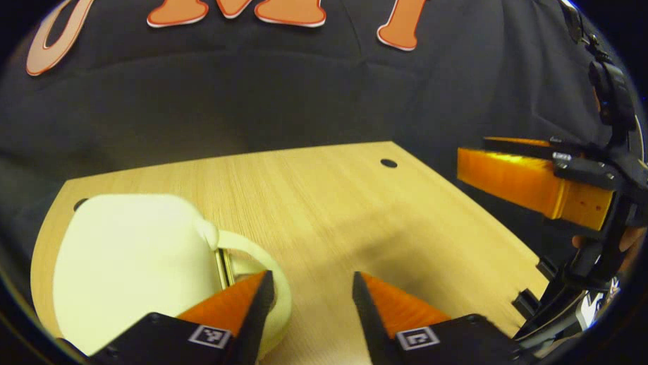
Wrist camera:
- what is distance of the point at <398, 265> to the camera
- 433 millimetres.
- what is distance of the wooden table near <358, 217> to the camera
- 534 millimetres.
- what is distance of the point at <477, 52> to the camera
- 639 millimetres.
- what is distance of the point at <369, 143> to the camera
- 801 millimetres.
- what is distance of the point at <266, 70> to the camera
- 460 millimetres.
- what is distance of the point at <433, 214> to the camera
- 564 millimetres.
